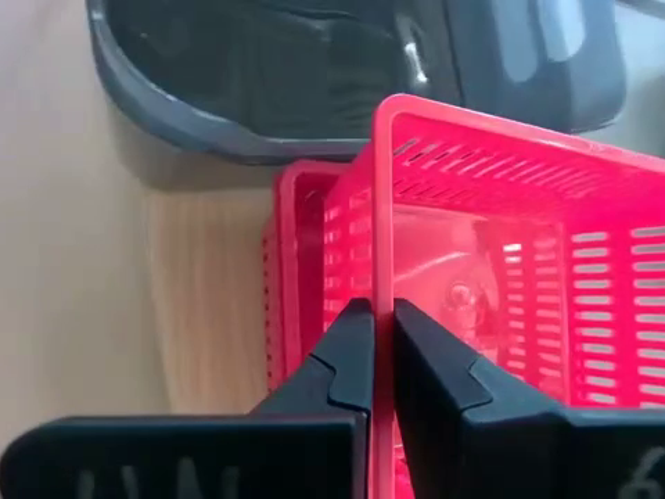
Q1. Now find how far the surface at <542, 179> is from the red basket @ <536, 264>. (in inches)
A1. 2.3 inches

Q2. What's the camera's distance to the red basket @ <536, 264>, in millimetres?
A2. 205 millimetres

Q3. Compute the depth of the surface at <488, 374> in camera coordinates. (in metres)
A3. 0.069 metres

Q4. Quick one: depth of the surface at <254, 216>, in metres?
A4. 0.256 metres

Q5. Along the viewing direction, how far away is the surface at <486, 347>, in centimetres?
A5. 19.7 centimetres

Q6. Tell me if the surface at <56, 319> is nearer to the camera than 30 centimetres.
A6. yes

